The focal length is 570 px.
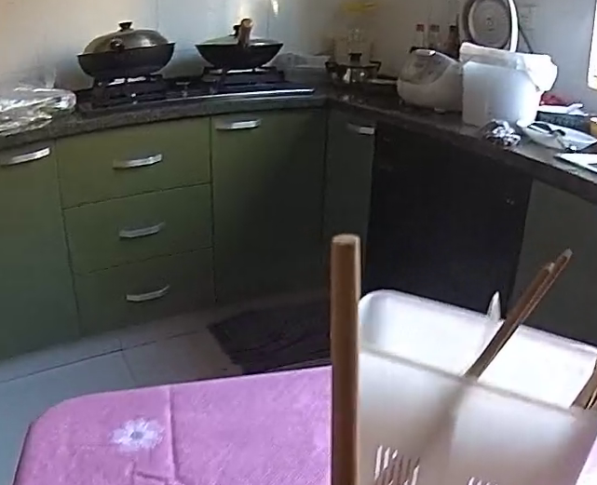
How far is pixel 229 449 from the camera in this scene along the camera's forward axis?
42.7 centimetres

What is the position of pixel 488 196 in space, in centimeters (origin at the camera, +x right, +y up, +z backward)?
(43.4, 11.9, -128.4)

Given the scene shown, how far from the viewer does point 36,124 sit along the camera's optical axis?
5.167 feet

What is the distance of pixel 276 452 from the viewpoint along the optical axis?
1.391 ft

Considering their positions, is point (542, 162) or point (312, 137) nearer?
point (542, 162)

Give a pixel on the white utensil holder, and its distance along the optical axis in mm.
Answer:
[478,463], 265 mm

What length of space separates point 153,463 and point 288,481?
109 millimetres

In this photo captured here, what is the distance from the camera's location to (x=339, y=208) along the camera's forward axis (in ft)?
6.320

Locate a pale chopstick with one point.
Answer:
(345,425)

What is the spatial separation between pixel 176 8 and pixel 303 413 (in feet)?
6.481

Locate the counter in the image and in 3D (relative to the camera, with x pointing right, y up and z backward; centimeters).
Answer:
(20, 133), at (-79.2, 35.3, -150.7)

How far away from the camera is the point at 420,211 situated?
60.14 inches

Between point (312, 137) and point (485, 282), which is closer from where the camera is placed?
point (485, 282)

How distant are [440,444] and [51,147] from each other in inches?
61.15

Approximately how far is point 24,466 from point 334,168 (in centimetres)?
160.3

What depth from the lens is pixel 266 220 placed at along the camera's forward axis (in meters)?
1.949

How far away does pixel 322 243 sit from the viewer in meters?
2.077

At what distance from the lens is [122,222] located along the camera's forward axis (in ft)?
5.663

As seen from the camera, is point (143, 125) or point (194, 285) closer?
point (143, 125)

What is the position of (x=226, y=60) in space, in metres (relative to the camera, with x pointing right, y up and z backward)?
(-0.250, 0.641, -1.923)
